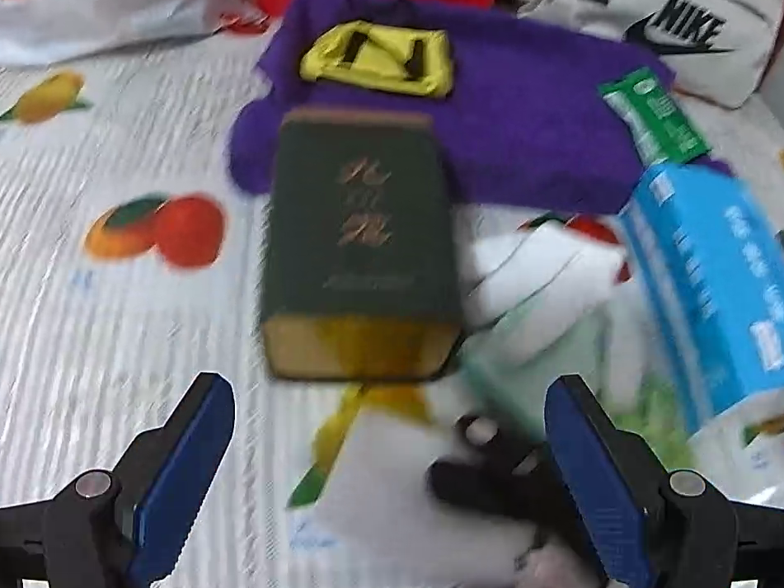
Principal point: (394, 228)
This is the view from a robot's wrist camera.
camera frame is x right, y up, z forward. where is the blue tissue pack, in inches? -> (7.0, -0.8, 8.7)
With the camera at the origin and axes x right, y up, z forward, what are the coordinates of the black clip in inches? -> (1.3, -3.3, 6.7)
Taking the camera as the origin, where is the green packet? Express it as x, y, z in inches along x right, y up, z forward. -> (9.0, 4.4, 15.1)
Relative to the camera, what is the 3D location of the yellow pouch? Give three values in inches along the axes x right, y up, z forward. -> (-0.4, 5.5, 14.1)
